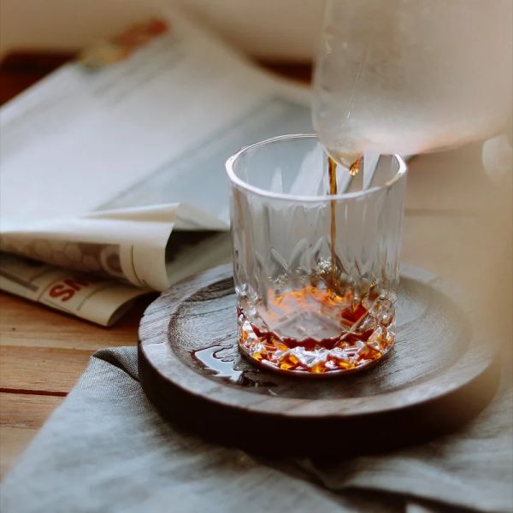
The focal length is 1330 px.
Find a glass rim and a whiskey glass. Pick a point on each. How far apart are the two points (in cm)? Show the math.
Glass rim: pixel (298, 197), depth ≈ 58.1 cm
Whiskey glass: pixel (314, 257), depth ≈ 62.7 cm
Gap in the image plane ≈ 2.8 cm
Depth gap = 62.7 - 58.1 = 4.6 cm
Straight-line distance = √(gap in the image plane² + depth gap²) = √(2.8² + 4.6²) = 5.4 cm
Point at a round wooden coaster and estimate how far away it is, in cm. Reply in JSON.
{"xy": [310, 407], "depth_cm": 56.1}
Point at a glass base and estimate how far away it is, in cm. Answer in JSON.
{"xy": [314, 351], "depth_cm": 60.8}
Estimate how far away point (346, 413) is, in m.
0.556
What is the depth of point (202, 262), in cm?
74.1
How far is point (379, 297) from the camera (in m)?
0.619
